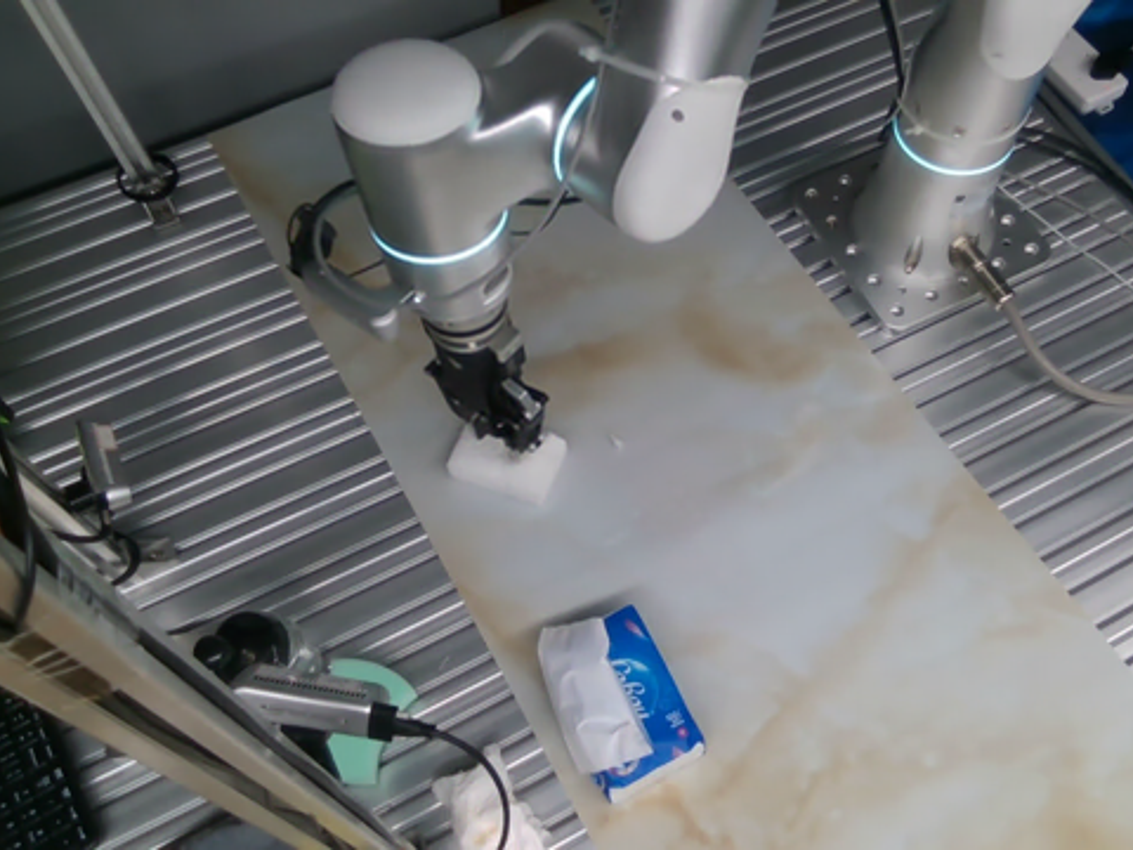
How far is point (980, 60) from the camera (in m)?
0.954
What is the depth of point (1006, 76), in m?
0.967
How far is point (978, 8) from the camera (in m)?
0.906
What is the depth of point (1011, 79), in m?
0.972
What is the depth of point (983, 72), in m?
0.964
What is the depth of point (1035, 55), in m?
0.953
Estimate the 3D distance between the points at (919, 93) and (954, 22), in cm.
8.9
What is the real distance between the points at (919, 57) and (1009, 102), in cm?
9.4
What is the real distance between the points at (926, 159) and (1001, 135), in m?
0.075
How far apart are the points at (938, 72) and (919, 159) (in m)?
0.105
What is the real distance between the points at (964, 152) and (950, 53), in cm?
11.1
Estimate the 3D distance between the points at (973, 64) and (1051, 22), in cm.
7.3
